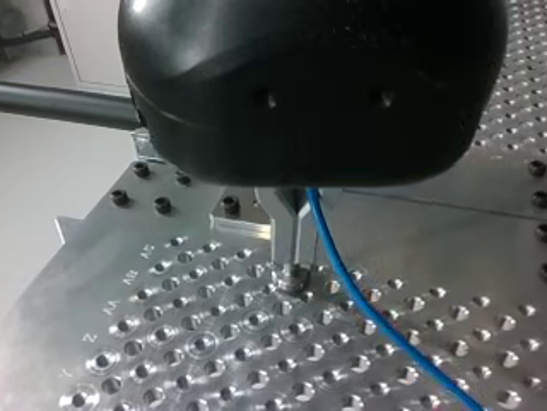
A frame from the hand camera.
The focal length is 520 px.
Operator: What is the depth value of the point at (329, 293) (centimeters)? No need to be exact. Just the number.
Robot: 26
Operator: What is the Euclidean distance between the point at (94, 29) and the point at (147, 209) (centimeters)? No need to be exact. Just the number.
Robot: 163
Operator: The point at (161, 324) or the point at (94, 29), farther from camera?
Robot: point at (94, 29)
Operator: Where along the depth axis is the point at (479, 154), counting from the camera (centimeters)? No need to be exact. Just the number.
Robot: 34
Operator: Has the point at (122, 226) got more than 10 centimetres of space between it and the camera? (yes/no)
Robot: Yes
